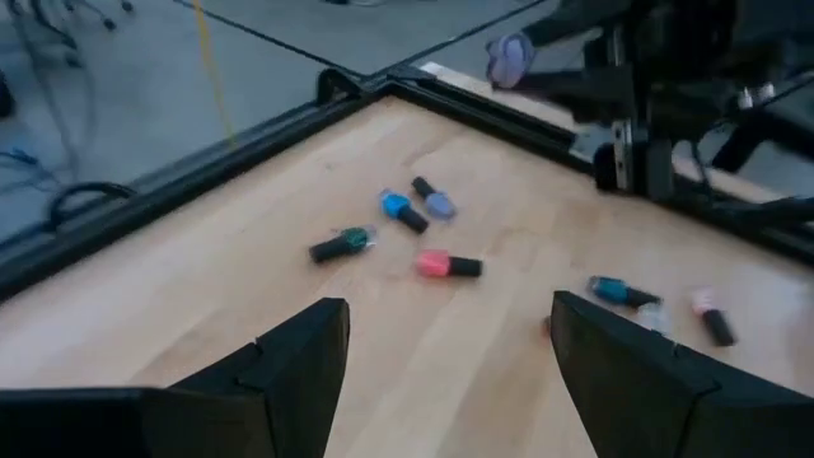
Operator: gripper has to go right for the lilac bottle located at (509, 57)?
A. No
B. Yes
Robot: B. Yes
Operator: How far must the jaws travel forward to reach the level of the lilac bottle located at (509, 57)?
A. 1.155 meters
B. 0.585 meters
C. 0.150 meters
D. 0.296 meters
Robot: C. 0.150 meters
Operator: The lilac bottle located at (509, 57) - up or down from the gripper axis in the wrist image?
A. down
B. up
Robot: B. up
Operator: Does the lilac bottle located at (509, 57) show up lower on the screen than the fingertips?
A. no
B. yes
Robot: A. no
